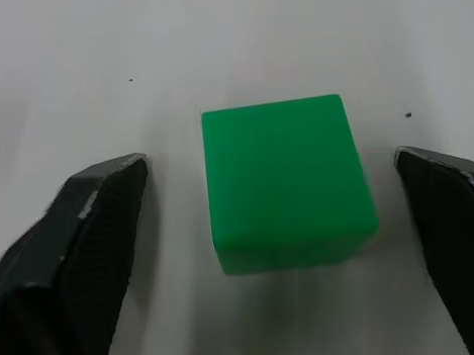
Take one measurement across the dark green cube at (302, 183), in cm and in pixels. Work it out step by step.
Actual span ≈ 2.9 cm
Endpoints: (208, 196), (362, 175)
Apparent span = √((362 - 208)² + (196 - 175)²) = 155 px
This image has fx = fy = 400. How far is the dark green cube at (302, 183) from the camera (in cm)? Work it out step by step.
Distance from the camera = focal length × actual span / apparent span = 400 × 2.9 / 155 = 7.5 cm
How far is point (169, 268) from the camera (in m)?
0.09
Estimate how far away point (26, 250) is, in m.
0.06
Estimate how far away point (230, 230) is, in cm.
6.9
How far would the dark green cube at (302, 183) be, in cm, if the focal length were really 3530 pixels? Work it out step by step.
Distance from the camera = focal length × actual span / apparent span = 3530 × 2.9 / 155 = 66.0 cm
